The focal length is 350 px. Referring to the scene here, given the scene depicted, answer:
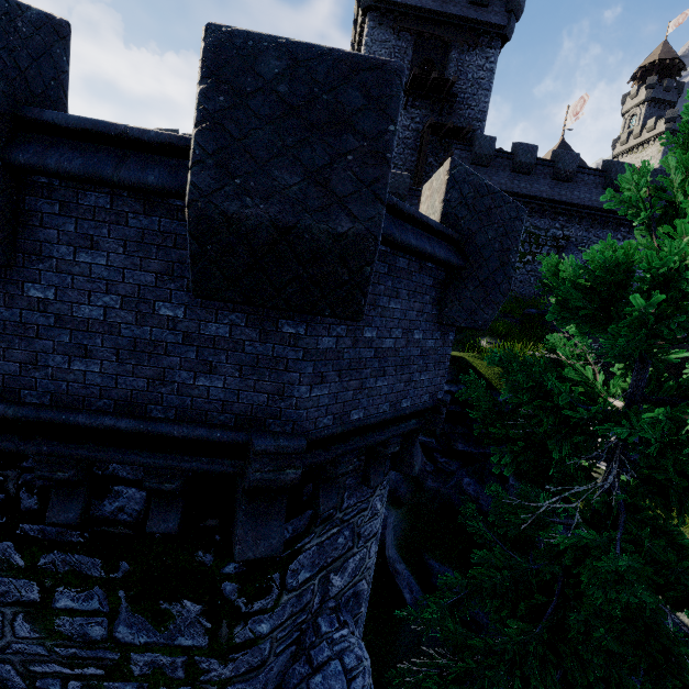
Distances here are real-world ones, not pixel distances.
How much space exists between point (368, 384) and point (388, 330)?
688mm

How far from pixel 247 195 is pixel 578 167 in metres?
30.4

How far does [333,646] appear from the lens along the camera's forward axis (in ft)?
16.6

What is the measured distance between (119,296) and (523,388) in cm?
452

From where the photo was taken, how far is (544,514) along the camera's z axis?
21.1ft

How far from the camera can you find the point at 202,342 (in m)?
3.24

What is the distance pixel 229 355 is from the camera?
327 cm

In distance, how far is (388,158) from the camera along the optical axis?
2447 mm

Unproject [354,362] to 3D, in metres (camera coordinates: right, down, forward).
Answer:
(0.11, 0.19, 3.86)

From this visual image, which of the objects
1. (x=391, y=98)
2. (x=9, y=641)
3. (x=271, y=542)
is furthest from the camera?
(x=9, y=641)

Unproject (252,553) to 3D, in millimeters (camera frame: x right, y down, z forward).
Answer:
(-930, 2104, 3541)

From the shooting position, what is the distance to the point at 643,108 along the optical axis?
61814mm

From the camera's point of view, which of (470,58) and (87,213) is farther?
(470,58)

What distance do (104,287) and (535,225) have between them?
94.4 feet

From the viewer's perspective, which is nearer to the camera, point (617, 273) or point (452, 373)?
point (617, 273)

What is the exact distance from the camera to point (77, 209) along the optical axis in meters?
3.01

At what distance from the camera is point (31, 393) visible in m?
3.20

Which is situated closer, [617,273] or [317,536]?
[617,273]

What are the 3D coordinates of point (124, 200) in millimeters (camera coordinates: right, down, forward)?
(-1886, -1234, 3029)

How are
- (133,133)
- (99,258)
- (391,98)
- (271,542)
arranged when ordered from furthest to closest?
1. (271,542)
2. (99,258)
3. (133,133)
4. (391,98)

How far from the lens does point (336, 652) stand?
5031 mm

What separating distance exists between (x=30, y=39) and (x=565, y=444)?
6.88 m

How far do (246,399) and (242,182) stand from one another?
6.19ft
